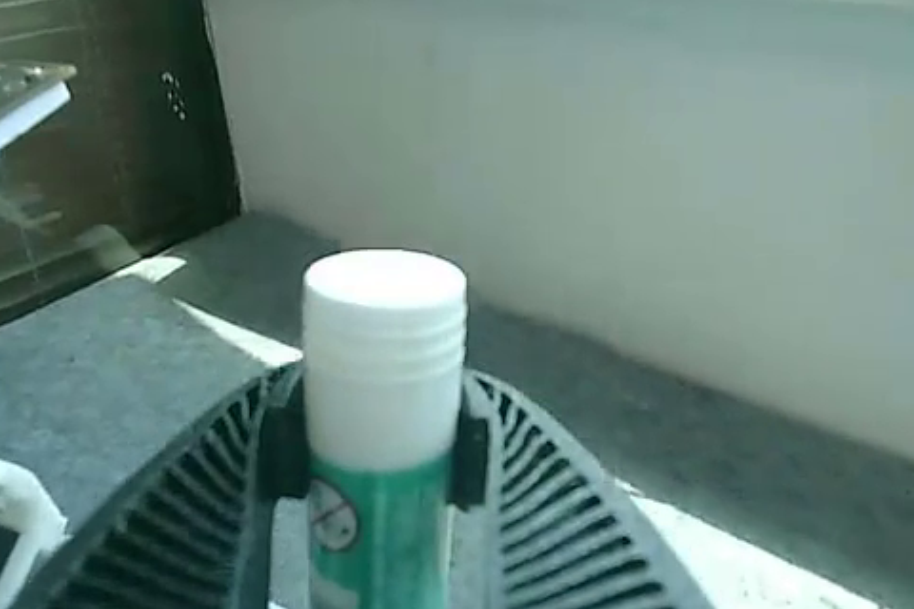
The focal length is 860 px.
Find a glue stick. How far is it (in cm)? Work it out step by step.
Location: (383, 309)
Opposite edges: (313, 465), (450, 465)
Size in the image = 450 − 313 = 137 px
Real size ≈ 1.9 cm
Depth = focal length × real size / size in the image = 860 × 1.9 / 137 = 11.9 cm
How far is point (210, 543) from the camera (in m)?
0.092
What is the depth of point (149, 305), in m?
0.683
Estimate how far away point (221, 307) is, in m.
0.670
